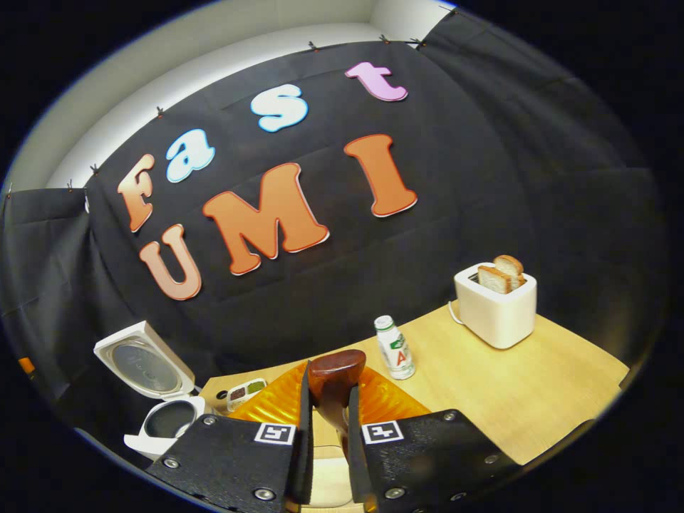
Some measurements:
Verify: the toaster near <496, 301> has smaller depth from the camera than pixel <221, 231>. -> yes
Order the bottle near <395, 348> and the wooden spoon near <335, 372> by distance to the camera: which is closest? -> the wooden spoon
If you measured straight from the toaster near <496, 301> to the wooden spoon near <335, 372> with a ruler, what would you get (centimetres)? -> 40.4 cm
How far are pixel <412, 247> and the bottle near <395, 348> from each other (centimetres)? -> 37.8 cm
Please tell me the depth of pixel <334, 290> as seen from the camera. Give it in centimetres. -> 71.1 cm
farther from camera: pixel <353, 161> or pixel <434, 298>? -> pixel <434, 298>
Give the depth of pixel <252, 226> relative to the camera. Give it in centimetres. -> 65.5 cm
